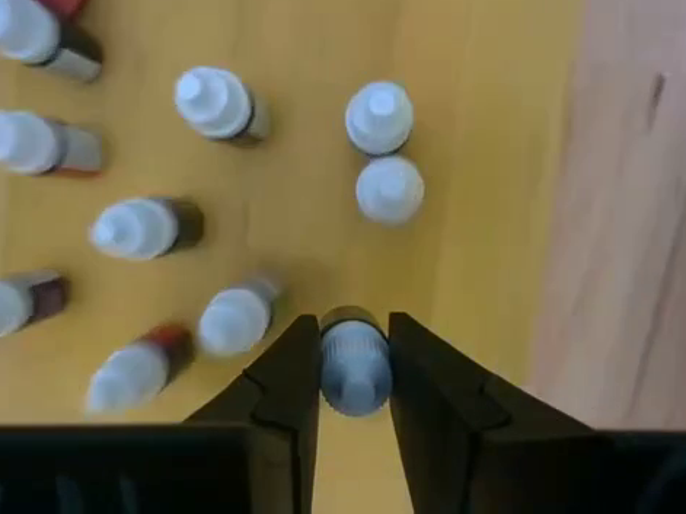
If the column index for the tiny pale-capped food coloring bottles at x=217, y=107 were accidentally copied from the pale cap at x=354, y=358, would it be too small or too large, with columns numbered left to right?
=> too large
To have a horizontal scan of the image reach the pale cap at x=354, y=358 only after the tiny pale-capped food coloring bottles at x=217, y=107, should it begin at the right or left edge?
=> left
